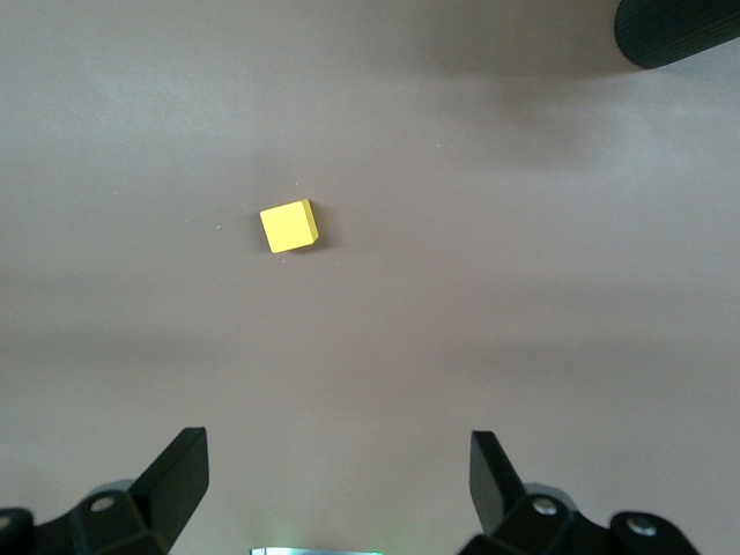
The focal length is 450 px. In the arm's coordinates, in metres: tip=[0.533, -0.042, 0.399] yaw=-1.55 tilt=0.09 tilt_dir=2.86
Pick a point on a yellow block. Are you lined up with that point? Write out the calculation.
Yellow block: at (289, 224)
Spot straight below the gripper: (369, 263)
Offset right in the image: about -0.088 m
Offset up in the image: about 0.053 m
Image right, in the arm's axes = (cos(yaw), sin(yaw)) = (cos(-1.55), sin(-1.55)) = (0.021, -1.000)
Image up, in the arm's axes = (-sin(yaw), cos(yaw)) = (1.000, 0.021)
Move = offset right * image right + offset up * image up = -0.088 * (0.021, -1.000) + 0.053 * (1.000, 0.021) = (0.051, 0.089) m
New position = tip + move = (0.533, -0.042) + (0.051, 0.089) = (0.584, 0.047) m
Distance to move = sqrt(0.051^2 + 0.089^2) = 0.103 m
Lined up (within 0.02 m)? 0.103 >= 0.02, so no
